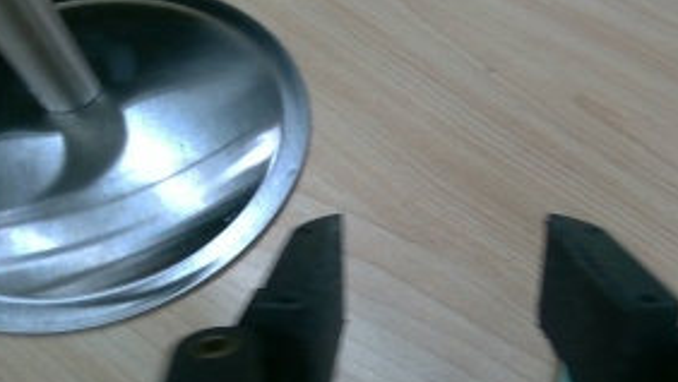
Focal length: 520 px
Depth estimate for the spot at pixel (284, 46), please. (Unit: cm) 21.6
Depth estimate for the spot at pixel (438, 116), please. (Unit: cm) 19.6
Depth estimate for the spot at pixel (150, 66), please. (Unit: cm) 20.6
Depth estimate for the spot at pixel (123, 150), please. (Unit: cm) 18.8
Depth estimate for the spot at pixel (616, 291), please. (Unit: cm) 7.2
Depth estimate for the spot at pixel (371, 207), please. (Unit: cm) 17.8
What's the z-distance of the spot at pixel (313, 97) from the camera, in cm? 20.2
